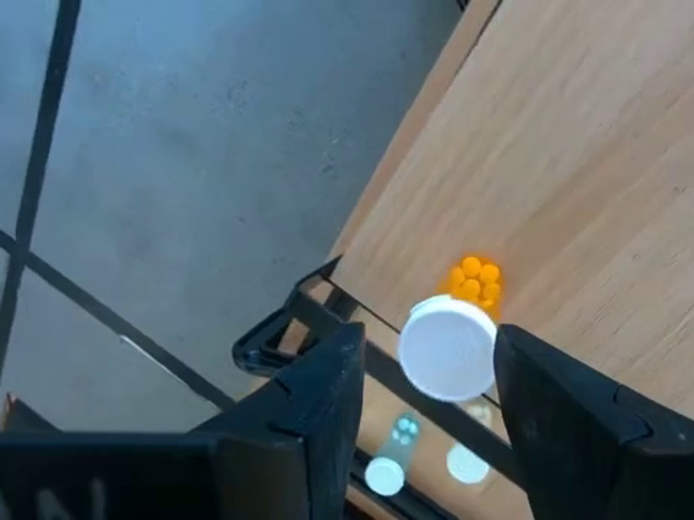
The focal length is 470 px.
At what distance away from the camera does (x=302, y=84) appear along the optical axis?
1077 millimetres

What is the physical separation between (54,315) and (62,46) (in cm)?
87.0

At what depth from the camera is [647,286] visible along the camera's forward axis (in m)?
0.148

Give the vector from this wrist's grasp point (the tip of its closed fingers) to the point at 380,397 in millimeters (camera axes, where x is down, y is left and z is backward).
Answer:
(92, -8, -271)

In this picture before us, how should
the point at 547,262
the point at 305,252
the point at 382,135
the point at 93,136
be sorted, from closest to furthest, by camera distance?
the point at 547,262, the point at 382,135, the point at 305,252, the point at 93,136

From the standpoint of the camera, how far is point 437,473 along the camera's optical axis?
378mm

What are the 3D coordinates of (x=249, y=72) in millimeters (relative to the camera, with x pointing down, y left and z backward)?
(-439, 226, -1123)

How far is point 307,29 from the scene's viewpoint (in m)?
1.037

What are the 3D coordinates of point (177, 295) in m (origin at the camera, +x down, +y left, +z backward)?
(0.104, 0.492, -1.416)

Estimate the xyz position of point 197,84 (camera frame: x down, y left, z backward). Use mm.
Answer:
(-435, 367, -1195)

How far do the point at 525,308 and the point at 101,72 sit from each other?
1442 millimetres

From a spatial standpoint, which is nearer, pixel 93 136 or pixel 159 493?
pixel 159 493

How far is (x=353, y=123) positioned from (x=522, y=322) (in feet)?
3.111

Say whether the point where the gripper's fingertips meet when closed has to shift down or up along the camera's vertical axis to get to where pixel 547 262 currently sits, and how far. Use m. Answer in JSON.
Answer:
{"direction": "up", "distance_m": 0.019}

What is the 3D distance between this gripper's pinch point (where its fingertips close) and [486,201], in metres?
0.072

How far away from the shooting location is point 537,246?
6.21 inches

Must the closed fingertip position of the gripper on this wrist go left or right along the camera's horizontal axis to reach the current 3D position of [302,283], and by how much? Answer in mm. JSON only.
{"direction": "left", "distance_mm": 36}

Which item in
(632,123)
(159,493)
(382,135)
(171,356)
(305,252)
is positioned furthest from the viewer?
(171,356)

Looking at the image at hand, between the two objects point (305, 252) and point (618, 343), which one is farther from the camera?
point (305, 252)

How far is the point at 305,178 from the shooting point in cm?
113.9

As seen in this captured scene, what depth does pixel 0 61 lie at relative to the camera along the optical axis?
1.568 meters

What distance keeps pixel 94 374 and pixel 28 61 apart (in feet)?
3.379

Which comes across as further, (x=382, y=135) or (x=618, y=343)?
(x=382, y=135)

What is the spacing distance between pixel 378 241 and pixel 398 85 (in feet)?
2.936

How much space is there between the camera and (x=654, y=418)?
5.9 centimetres

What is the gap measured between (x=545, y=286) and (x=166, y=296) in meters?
1.414

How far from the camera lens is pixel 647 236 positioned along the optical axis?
144 millimetres
